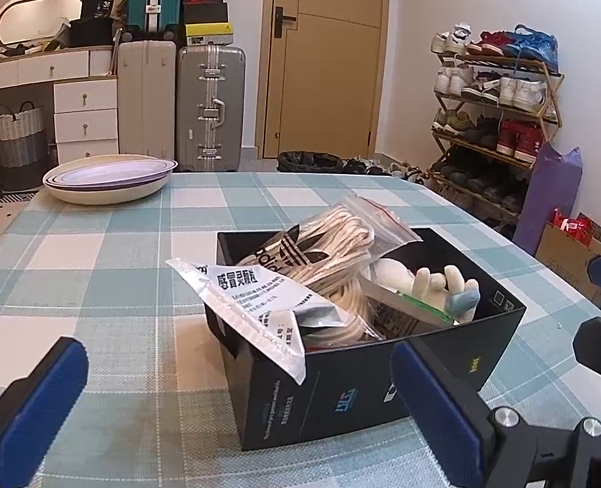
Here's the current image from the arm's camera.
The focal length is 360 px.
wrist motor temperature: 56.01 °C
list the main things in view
A table with a checked cloth, a black box holding cord, packets and a plush toy, stacked plates, suitcases, a white desk with drawers, a door and a rack of shoes.

How far is the point at (549, 191) to the white plush toy @ (426, 285) in meters? A rough figure will do.
1.30 m

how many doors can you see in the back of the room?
There is one door.

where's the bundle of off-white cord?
It's in the open black box on the table.

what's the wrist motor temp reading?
56.01 °C

Farther one, the point at (549, 191) or the black box @ (367, 390)?
the point at (549, 191)

Tell me which of the point at (381, 308) and the point at (502, 61) is more distant from the lens.
the point at (502, 61)

